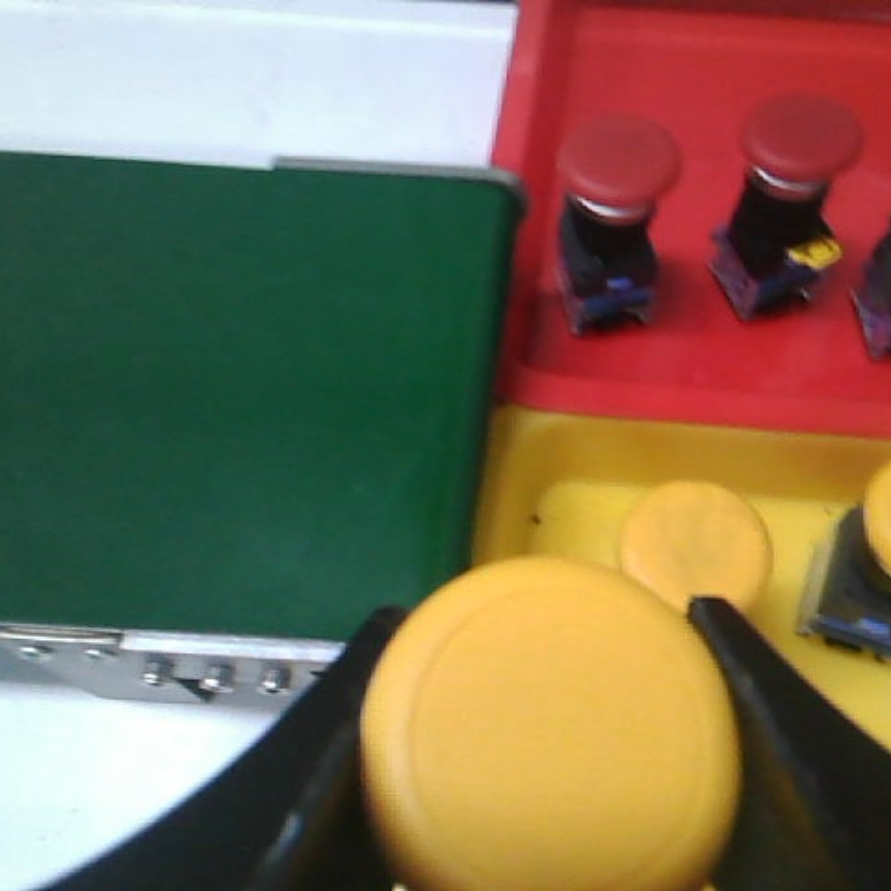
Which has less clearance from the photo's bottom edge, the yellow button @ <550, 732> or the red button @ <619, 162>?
the yellow button

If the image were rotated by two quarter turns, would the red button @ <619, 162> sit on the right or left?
left

